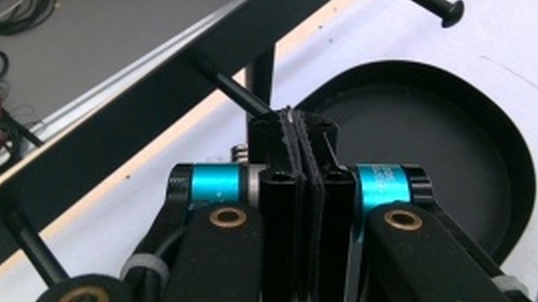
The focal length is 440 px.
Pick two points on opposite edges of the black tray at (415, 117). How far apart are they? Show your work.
Real size ≈ 14.7 cm
Edge pixels: (335, 79), (533, 204)
Size in pixels = √((533 − 335)² + (204 − 79)²) = 234 px
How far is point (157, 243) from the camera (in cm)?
7.5
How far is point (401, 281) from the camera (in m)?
0.059
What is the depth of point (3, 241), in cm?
11.1
